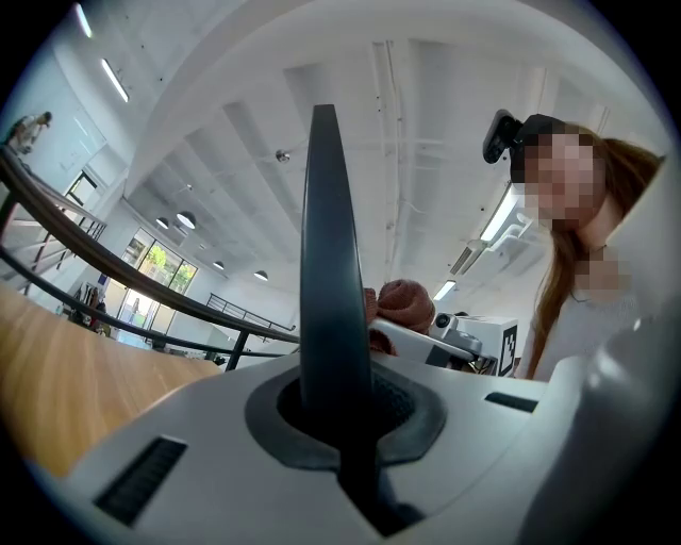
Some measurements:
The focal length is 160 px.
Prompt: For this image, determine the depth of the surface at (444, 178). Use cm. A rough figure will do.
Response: Maybe 215 centimetres.

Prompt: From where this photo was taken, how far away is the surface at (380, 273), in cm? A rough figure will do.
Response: It's roughly 550 centimetres from the lens.

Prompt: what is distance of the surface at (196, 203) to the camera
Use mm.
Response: 4506 millimetres.

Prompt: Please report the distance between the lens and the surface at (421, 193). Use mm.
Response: That's 2550 millimetres.

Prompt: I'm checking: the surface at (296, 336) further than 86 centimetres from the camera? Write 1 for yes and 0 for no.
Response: 1

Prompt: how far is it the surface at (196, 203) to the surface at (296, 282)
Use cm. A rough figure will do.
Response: Best guess: 505 centimetres.

